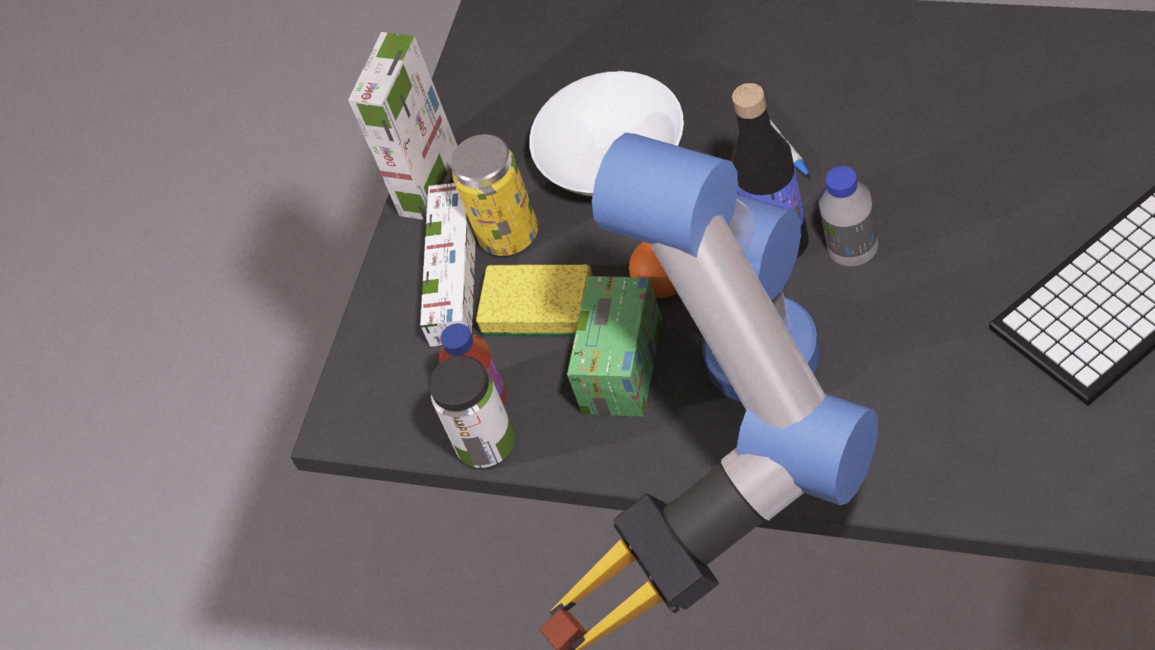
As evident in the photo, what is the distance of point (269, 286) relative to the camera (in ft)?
11.88

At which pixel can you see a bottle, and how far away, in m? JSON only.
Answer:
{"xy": [765, 157], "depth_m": 2.120}

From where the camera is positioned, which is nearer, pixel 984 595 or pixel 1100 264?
pixel 1100 264

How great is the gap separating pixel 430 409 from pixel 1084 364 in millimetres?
651

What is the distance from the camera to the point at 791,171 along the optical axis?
215.1 cm

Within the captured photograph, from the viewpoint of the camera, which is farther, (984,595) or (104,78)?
(104,78)

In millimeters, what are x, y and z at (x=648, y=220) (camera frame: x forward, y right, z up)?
(1829, 59, 87)

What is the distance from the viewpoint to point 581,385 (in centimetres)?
214.2

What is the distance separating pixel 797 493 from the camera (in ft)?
6.21

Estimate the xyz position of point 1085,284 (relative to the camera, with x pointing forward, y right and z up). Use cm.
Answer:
(213.2, 49.5, 3.9)

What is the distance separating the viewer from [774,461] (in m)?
1.88

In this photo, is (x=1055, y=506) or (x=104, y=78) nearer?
(x=1055, y=506)

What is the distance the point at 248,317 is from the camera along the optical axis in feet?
11.79

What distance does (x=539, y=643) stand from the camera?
10.280 feet

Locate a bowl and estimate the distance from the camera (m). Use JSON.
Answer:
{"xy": [598, 121], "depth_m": 2.394}

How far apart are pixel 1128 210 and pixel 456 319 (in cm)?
68.2

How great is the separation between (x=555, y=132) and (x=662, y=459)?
0.43m

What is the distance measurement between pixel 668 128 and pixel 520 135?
17.5 cm

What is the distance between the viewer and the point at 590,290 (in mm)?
2181
